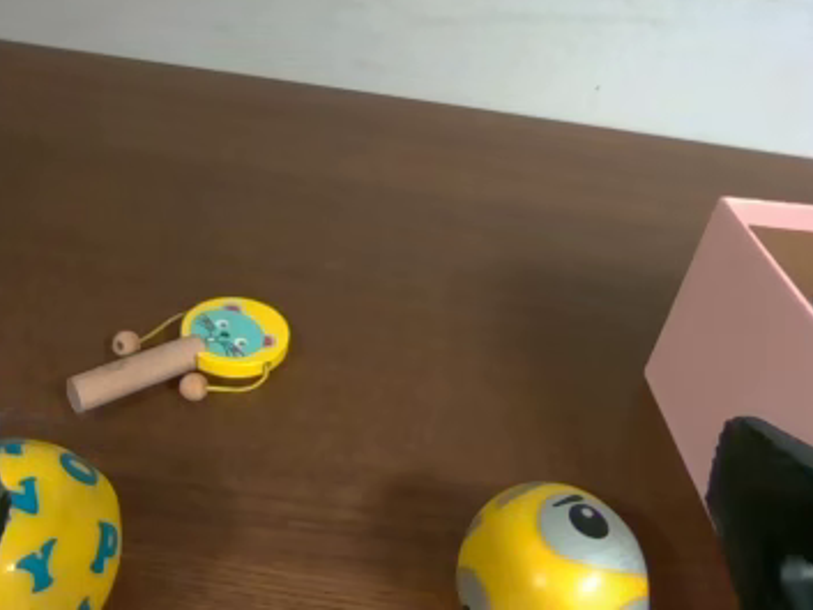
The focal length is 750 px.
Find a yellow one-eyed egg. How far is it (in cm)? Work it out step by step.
Pixel: (549, 553)
Edges: (461, 546), (639, 546)
Size in pixels = 639 - 461 = 178 px
Physical size: about 5.3 cm
Depth = focal length * physical size / size in pixels = 750 * 5.3 / 178 = 22.3 cm
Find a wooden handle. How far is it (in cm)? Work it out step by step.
Pixel: (127, 376)
Edges: (70, 397), (204, 346)
Size in pixels = sqrt((204 - 70)^2 + (397 - 346)^2) = 143 px
Physical size: about 5.8 cm
Depth = focal length * physical size / size in pixels = 750 * 5.8 / 143 = 30.4 cm
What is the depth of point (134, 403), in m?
0.314
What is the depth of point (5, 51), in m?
0.612
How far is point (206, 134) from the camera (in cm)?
52.8
